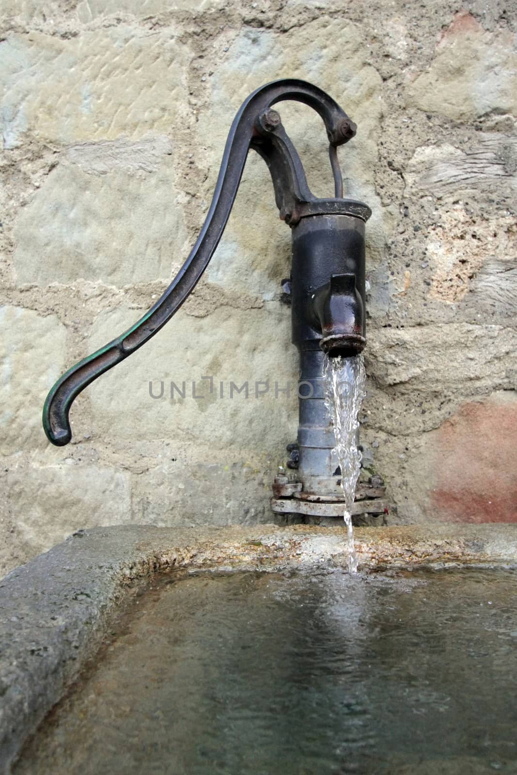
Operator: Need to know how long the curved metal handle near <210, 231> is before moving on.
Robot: 0.66 metres.
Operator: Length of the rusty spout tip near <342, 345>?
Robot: 0.07 metres.
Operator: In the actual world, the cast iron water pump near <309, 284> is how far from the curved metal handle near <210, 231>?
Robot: 0.21 metres.
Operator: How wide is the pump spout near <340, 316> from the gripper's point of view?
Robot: 0.07 metres.
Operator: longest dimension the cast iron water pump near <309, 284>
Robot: 0.67 metres.
